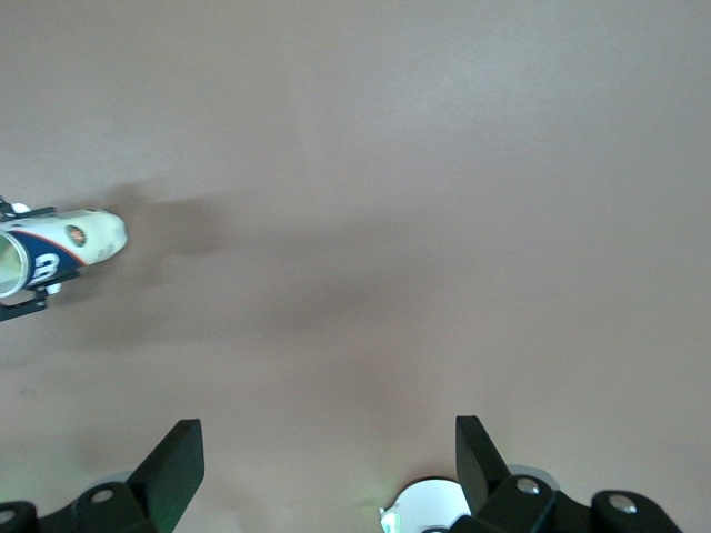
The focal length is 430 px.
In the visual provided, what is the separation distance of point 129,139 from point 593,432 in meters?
0.81

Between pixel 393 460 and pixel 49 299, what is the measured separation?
61.1 cm

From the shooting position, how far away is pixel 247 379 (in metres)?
0.68

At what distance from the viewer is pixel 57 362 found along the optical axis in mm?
711

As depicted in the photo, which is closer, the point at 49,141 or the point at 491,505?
the point at 491,505

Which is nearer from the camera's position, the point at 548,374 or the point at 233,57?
the point at 233,57

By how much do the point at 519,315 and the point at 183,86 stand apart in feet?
1.83

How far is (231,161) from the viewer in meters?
0.59

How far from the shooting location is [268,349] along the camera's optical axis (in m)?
0.67

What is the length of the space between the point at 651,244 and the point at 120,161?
739mm

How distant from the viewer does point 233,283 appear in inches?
25.25

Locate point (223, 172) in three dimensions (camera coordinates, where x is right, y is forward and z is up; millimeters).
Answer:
(-187, 597, 133)

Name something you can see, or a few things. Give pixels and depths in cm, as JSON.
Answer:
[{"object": "can", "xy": [56, 250], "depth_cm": 49.0}]

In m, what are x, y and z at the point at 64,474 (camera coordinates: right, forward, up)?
(-0.536, 0.779, -0.378)

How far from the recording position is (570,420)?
648 millimetres

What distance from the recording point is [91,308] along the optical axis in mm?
677

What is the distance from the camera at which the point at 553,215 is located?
569mm
